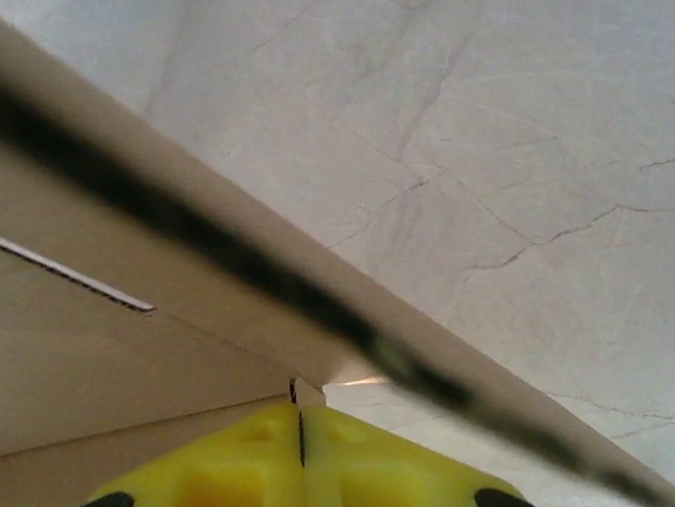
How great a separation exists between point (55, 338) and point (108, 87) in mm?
293

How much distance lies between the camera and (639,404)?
0.227 m

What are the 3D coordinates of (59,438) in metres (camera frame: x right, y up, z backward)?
(-0.099, -0.066, -0.188)

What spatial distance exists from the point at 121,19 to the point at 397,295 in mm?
268

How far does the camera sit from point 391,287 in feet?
0.911

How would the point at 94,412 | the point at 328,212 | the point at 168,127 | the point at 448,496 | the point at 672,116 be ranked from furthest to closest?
1. the point at 168,127
2. the point at 328,212
3. the point at 672,116
4. the point at 94,412
5. the point at 448,496

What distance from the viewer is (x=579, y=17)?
8.59 inches

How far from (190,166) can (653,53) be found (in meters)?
0.248

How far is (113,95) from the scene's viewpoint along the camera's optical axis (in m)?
0.371

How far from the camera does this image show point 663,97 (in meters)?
0.208

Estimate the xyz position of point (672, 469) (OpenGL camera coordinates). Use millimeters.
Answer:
(130, -84, -225)

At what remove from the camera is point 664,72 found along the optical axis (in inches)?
8.15

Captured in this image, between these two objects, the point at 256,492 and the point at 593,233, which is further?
the point at 593,233

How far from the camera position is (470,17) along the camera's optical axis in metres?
0.239

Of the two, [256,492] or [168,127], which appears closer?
[256,492]

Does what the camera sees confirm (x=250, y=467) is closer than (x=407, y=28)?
Yes

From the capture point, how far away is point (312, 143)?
29.0cm

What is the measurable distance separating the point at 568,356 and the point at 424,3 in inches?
6.66

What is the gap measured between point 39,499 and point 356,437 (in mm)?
171

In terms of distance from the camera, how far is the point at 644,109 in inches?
8.34

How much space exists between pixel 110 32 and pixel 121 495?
0.379 m

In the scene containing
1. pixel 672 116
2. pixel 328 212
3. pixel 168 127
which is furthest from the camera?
pixel 168 127

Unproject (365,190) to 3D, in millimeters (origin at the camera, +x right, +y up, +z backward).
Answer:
(14, 32, -278)
